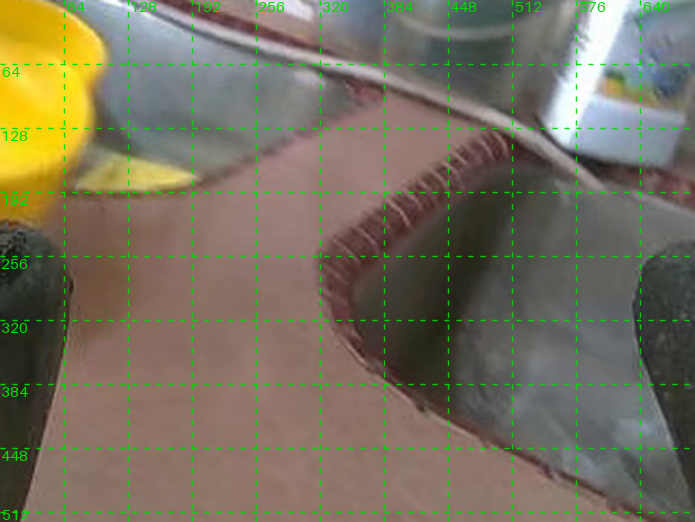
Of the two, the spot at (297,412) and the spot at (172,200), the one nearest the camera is the spot at (297,412).
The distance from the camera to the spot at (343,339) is 29.5 centimetres.
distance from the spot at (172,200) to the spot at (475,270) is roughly 21.9 centimetres
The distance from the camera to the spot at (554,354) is 52.0 centimetres.
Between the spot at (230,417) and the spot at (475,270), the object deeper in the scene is the spot at (475,270).
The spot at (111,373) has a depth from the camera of 24.9 centimetres.
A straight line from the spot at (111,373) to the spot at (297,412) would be 5.5 centimetres long.
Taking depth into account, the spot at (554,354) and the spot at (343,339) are 25.7 centimetres apart.
